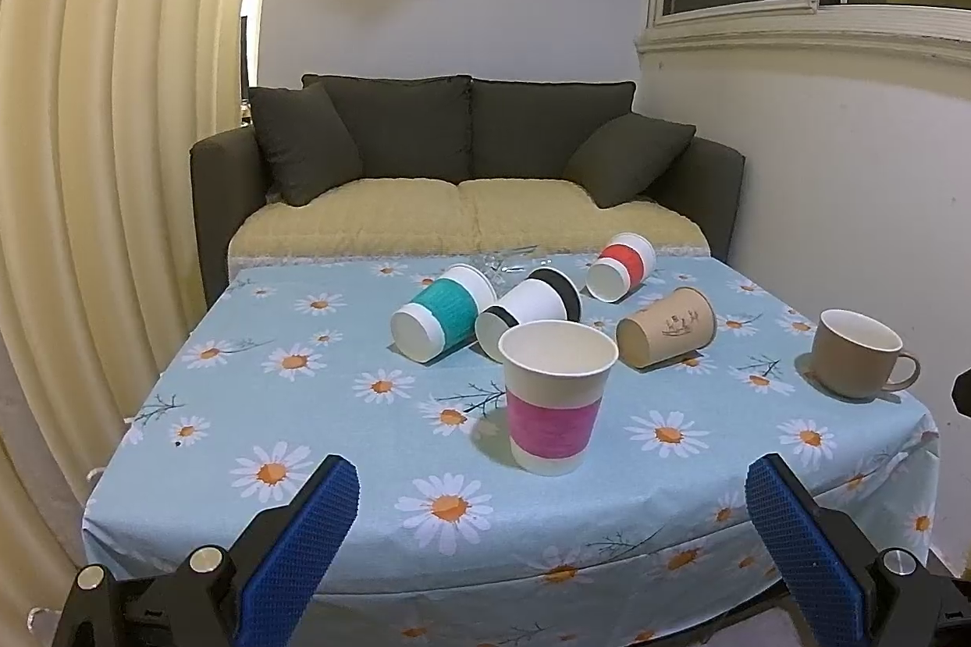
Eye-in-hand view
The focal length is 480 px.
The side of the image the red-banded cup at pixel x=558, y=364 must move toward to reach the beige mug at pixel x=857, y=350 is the right.
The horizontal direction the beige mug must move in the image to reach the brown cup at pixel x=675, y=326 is left.
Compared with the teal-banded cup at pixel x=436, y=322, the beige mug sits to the right in the photo.
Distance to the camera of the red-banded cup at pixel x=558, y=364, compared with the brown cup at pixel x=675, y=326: closer.
